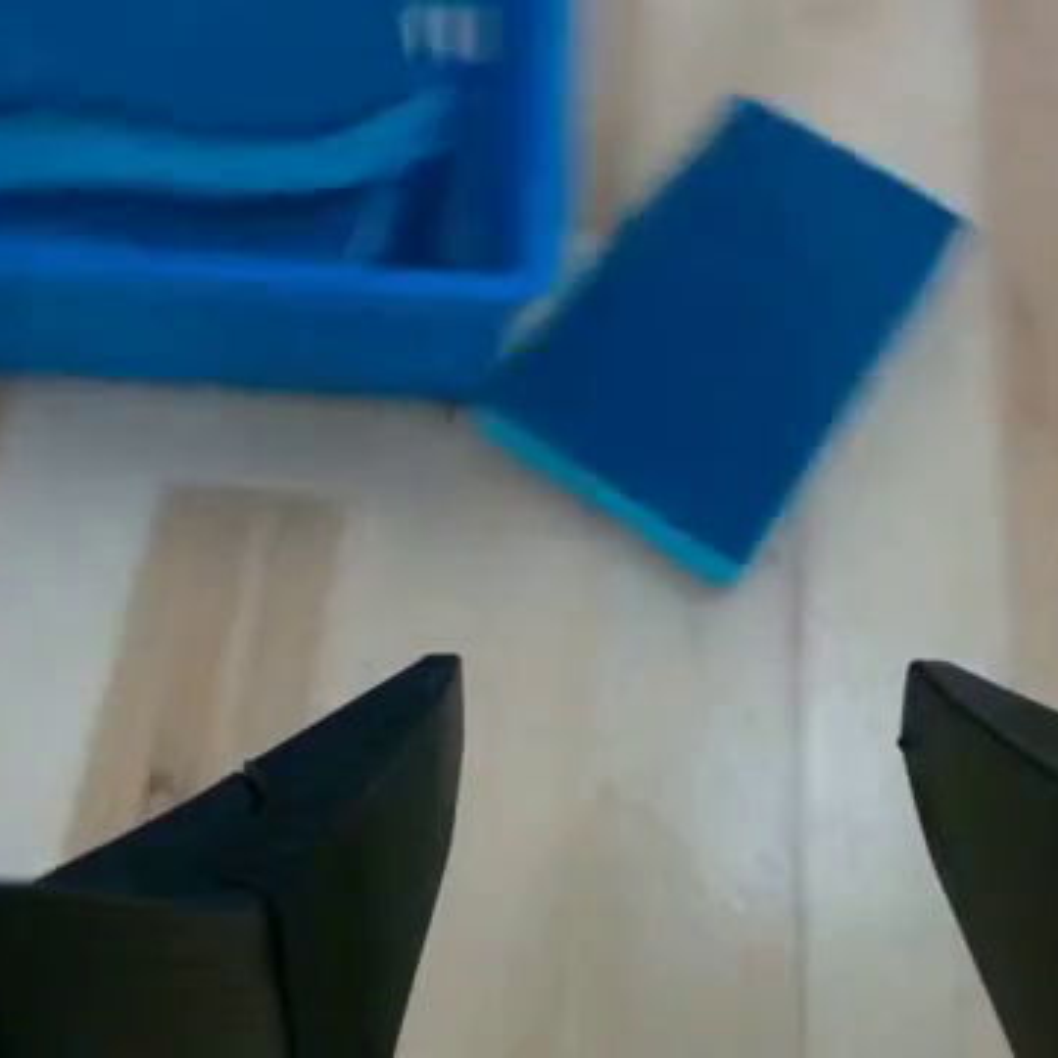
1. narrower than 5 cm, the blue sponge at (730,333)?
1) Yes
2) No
2
